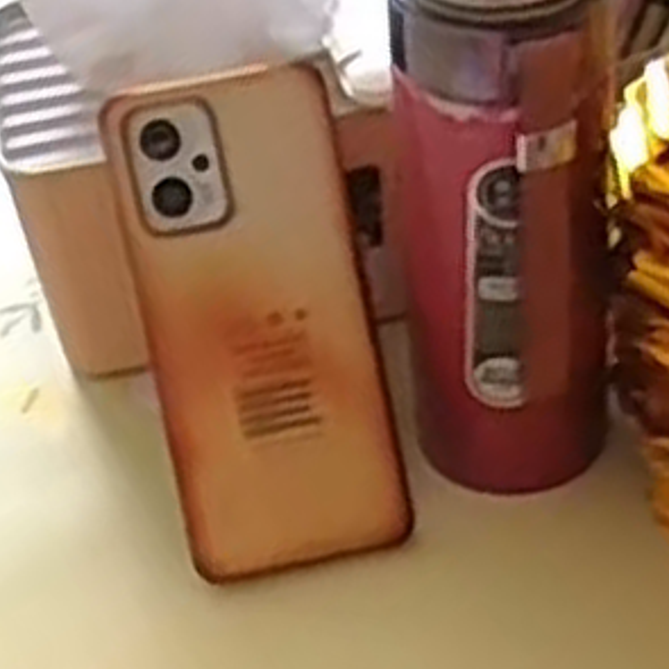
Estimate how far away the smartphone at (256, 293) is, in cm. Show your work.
Opposite edges: (207, 76), (306, 565)
True size across the line of sight ≈ 16.6 cm
Apparent size = √((306 - 207)² + (565 - 76)²) = 499 px
Focal length ≈ 1590 px
Distance = focal length · true size / apparent size = 1590 · 16.6 / 499 = 52.9 cm
